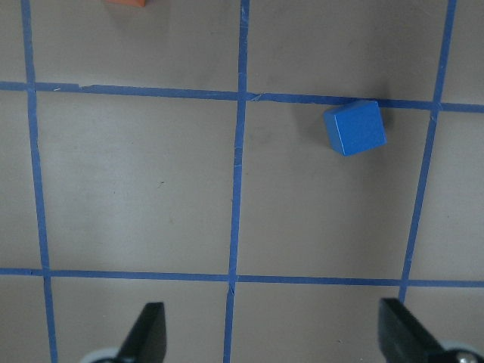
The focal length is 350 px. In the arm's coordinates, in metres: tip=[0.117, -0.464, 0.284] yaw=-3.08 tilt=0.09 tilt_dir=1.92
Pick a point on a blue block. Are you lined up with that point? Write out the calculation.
Blue block: pixel (355, 128)
Where the gripper would land: (248, 186)
Gap right in the image ≈ 0.117 m
Gap up in the image ≈ 0.073 m
Image right, in the arm's axes = (cos(yaw), sin(yaw)) = (cos(-3.08), sin(-3.08)) = (-0.998, -0.062)
Image up, in the arm's axes = (-sin(yaw), cos(yaw)) = (0.062, -0.998)
Move = gap right × image right + gap up × image up = 0.117 × (-0.998, -0.062) + 0.073 × (0.062, -0.998) = (-0.112, -0.080) m
Target = tip + move = (0.117, -0.464) + (-0.112, -0.080) = (0.005, -0.544) m
Distance to move = √((-0.112)² + (-0.080)²) = 0.138 m
Lined up (within 0.02 m)? 0.138 ≥ 0.02, so no
